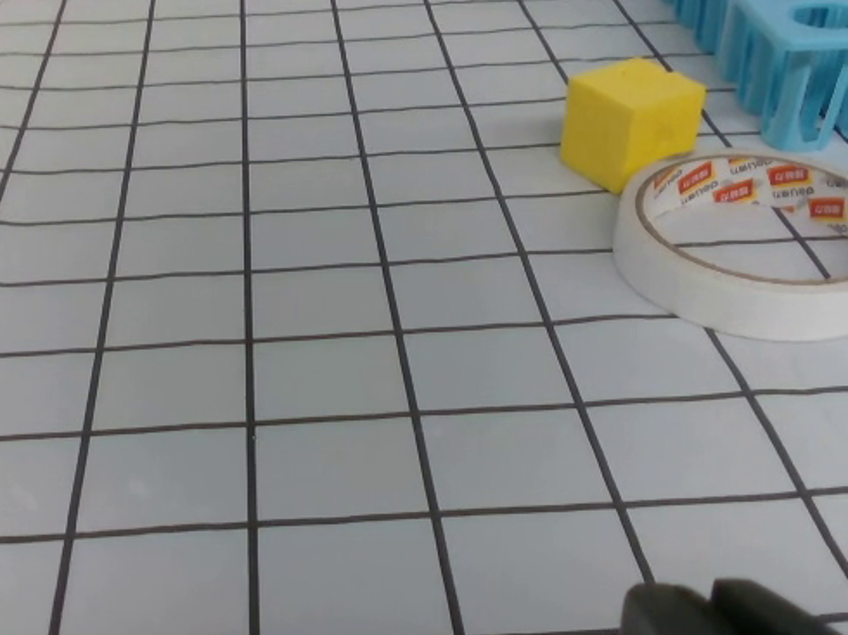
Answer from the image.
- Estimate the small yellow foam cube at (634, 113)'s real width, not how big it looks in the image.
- ~5.0 centimeters
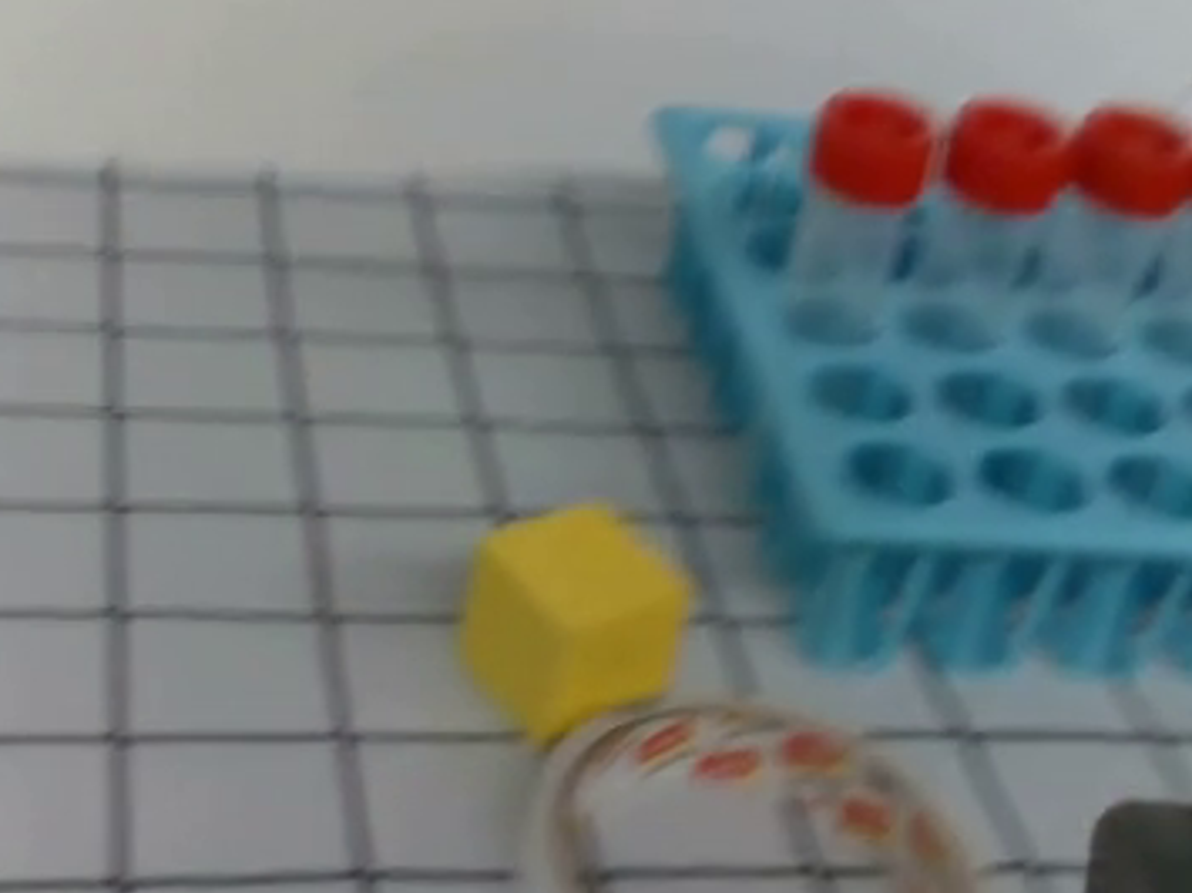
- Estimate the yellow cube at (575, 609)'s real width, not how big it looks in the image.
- ~5.6 centimeters
